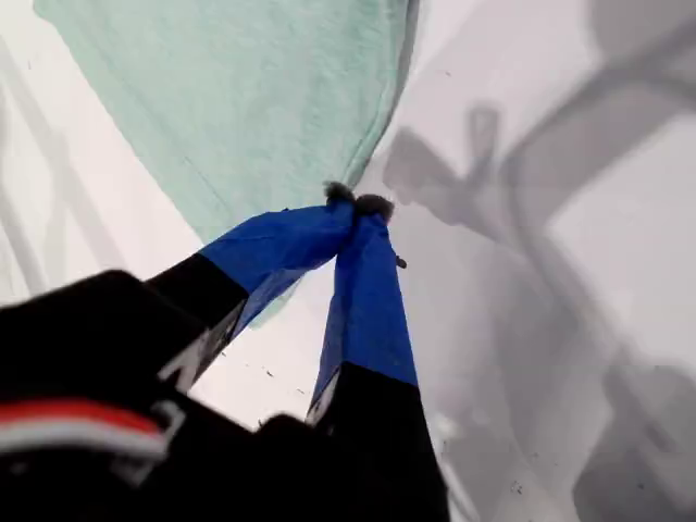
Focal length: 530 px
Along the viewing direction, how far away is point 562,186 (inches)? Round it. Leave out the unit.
5
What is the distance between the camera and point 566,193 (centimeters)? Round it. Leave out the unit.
13
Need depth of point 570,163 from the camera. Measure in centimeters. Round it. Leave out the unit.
13
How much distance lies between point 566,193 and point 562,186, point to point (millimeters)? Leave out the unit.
2
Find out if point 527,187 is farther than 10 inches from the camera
no
